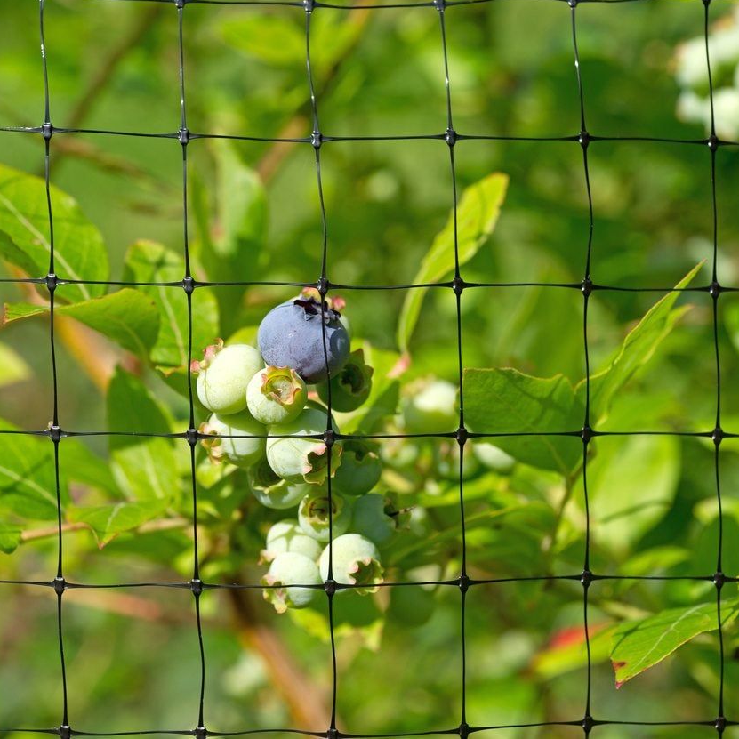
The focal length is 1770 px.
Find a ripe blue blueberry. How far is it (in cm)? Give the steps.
Position in the image: (305, 336)
Opposite edges: (257, 328), (349, 344)
Apparent span = sqrt((349 - 257)**2 + (344 - 328)**2) = 93 px
Actual span ~ 1.4 cm
Distance = focal length * actual span / apparent span = 1770 * 1.4 / 93 = 26.6 cm
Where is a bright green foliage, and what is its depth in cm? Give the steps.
Position in the image: (453, 244)
Opposite edges: (397, 345), (502, 175)
Apparent span = sqrt((502 - 397)**2 + (345 - 175)**2) = 200 px
Actual span ~ 3.3 cm
Distance = focal length * actual span / apparent span = 1770 * 3.3 / 200 = 29.2 cm
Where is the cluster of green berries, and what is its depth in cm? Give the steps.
Position in the image: (297, 448)
Opposite edges: (270, 311), (342, 590)
Apparent span = sqrt((342 - 270)**2 + (590 - 311)**2) = 288 px
Actual span ~ 4.3 cm
Distance = focal length * actual span / apparent span = 1770 * 4.3 / 288 = 26.4 cm
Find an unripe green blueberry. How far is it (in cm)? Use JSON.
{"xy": [301, 448], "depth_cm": 25.7}
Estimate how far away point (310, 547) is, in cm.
27.0
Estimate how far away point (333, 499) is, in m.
0.268
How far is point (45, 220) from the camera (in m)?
0.285
